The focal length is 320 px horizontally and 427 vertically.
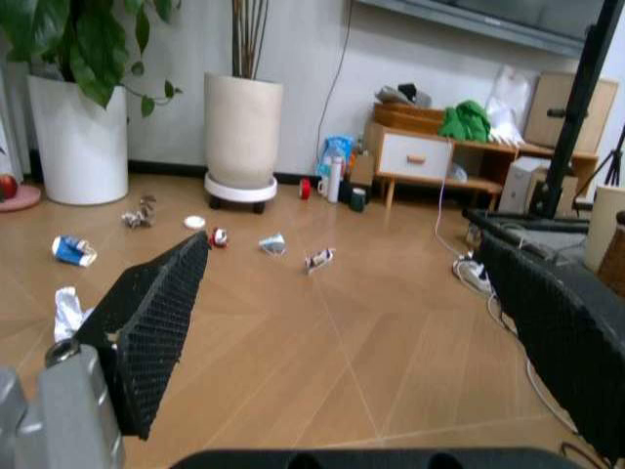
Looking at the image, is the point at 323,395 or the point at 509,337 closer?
the point at 323,395

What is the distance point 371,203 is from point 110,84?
4.969 ft

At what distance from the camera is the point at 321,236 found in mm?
1541

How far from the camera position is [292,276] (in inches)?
48.01

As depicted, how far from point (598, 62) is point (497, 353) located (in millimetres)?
1330

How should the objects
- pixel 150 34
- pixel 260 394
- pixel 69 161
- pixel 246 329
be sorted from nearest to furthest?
pixel 260 394
pixel 246 329
pixel 69 161
pixel 150 34

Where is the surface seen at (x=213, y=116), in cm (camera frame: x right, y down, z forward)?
(-46.4, -43.5, 151.4)

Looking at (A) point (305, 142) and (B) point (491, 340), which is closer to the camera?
(B) point (491, 340)

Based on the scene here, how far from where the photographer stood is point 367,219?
1.837 metres

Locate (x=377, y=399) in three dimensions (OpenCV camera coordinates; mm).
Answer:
(172, 308, 794)

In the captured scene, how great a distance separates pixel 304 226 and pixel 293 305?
1.993ft

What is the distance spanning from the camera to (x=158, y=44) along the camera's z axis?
5.835ft

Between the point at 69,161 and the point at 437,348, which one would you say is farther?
the point at 69,161

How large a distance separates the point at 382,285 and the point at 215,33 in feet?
4.785

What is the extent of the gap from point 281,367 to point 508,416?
59.8 centimetres

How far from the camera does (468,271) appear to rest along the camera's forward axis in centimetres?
137.2

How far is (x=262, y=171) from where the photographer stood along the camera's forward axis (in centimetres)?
160.2

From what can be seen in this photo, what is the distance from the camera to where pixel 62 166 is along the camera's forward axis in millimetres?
1375

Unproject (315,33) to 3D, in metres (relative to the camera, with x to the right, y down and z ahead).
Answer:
(0.040, -0.951, 1.956)

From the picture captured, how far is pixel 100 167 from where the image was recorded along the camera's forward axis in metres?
1.442

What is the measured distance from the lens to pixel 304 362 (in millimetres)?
862

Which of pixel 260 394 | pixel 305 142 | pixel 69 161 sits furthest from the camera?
pixel 305 142

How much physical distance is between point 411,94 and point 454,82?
1.757ft
